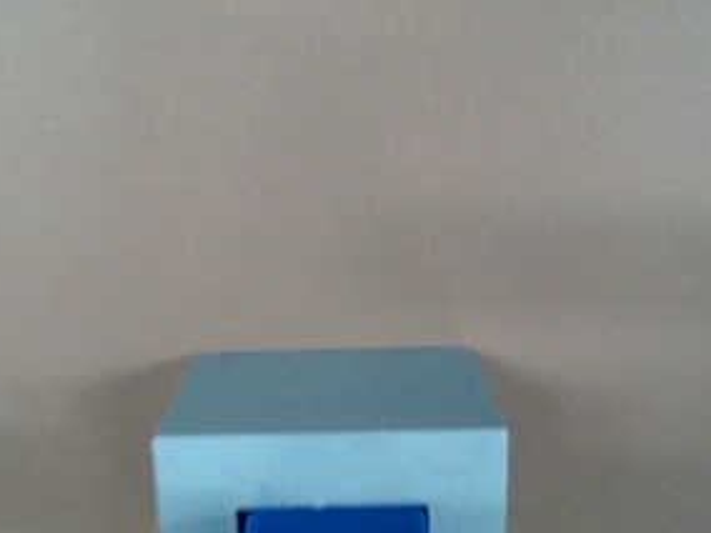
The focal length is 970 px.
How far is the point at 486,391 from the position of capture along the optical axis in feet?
0.898

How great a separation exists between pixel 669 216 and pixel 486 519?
125mm

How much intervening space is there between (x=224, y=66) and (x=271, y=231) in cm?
5.3

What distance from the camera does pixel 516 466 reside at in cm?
32.6

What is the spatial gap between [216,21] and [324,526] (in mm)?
157

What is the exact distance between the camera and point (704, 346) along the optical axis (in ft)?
1.054

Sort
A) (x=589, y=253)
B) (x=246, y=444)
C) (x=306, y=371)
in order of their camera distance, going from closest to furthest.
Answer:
(x=246, y=444), (x=306, y=371), (x=589, y=253)

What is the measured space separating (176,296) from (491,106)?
0.384 feet

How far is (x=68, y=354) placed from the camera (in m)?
0.313

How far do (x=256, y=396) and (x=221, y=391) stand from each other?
13mm

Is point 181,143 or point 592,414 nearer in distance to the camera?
point 181,143

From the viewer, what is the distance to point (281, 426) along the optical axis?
24.4cm

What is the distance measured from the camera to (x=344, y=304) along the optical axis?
1.030 ft

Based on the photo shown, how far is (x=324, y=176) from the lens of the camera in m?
0.307

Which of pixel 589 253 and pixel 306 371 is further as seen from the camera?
pixel 589 253

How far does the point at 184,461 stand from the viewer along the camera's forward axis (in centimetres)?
23.8

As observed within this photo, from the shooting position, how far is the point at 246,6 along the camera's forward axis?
11.69 inches

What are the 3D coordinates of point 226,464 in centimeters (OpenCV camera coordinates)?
(-3.2, 5.0, 23.8)

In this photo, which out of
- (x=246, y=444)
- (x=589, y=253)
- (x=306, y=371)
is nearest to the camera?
(x=246, y=444)

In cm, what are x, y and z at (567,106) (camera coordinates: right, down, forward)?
(6.6, -5.0, 30.6)

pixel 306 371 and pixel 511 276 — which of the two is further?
pixel 511 276

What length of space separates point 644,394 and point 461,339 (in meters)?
0.065

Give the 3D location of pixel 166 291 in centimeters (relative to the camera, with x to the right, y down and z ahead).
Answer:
(-6.1, 0.8, 31.1)
